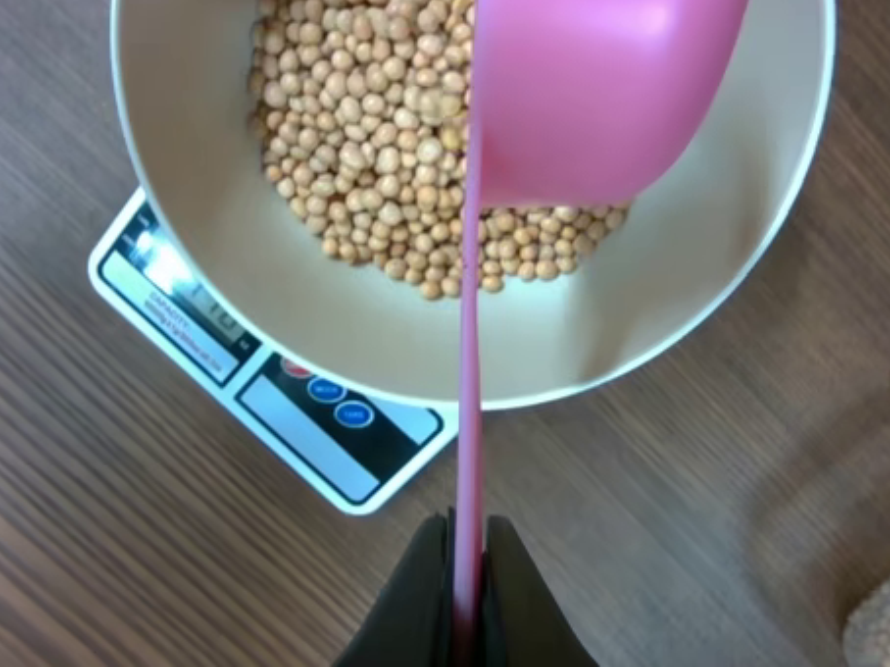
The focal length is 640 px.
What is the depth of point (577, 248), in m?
0.209
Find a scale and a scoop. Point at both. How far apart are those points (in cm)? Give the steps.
Scale: at (353, 440), depth ~ 25.2 cm
Scoop: at (602, 36), depth ~ 10.2 cm
Difference across the image ~ 11.6 cm
Depth difference = 25.2 - 10.2 = 15.0 cm
Total distance = sqrt(difference across the image**2 + depth difference**2) = sqrt(11.6**2 + 15.0**2) = 19.0 cm
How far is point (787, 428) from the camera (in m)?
0.262
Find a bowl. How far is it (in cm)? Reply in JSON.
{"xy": [577, 326], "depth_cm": 18.5}
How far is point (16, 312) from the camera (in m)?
0.267
